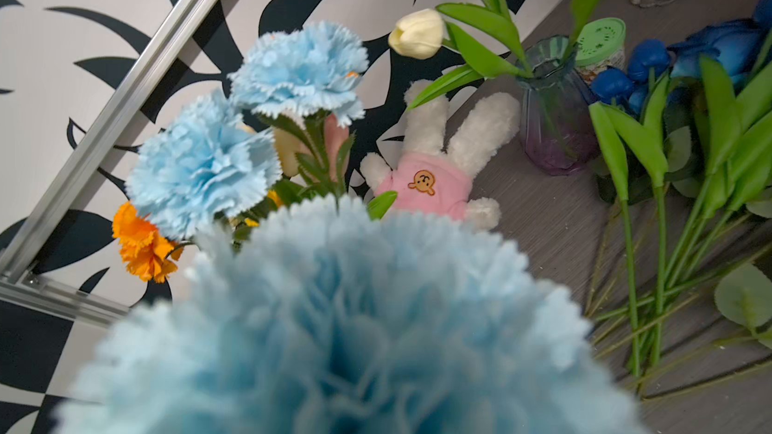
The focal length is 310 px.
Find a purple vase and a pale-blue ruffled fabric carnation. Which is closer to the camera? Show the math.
Purple vase: at (557, 135), depth ≈ 36.1 cm
Pale-blue ruffled fabric carnation: at (208, 168), depth ≈ 13.3 cm
Compare the depths: 13.3 < 36.1
Answer: pale-blue ruffled fabric carnation
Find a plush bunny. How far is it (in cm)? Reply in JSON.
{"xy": [431, 178], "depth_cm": 44.1}
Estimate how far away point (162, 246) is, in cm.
24.4
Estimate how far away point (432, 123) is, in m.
0.474
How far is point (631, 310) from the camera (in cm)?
28.7
